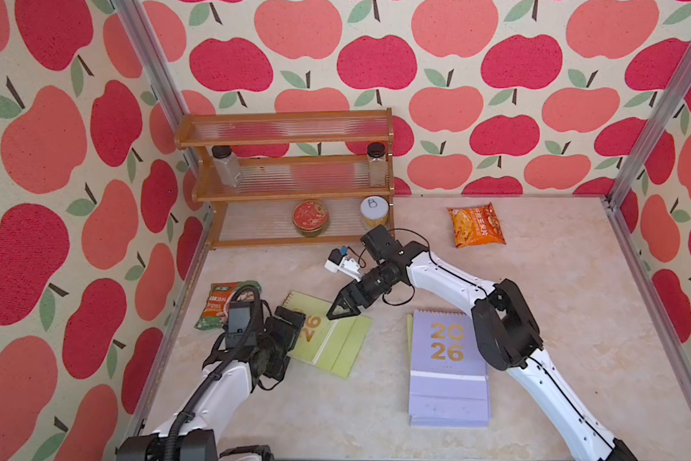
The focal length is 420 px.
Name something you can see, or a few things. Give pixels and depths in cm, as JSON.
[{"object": "wooden three-tier shelf", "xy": [306, 174], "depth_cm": 119.4}, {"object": "white lid yellow can", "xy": [374, 208], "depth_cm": 111.7}, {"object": "green red food packet", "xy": [220, 293], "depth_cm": 100.2}, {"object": "red flat tin can", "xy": [310, 218], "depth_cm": 112.0}, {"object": "orange snack bag", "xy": [469, 223], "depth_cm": 111.6}]
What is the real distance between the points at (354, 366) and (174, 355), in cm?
40.5
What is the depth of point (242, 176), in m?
1.062
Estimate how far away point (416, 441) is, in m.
0.814
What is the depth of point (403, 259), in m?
0.821
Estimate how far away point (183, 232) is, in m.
1.099
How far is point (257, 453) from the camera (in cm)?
65.4
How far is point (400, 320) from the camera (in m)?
0.979
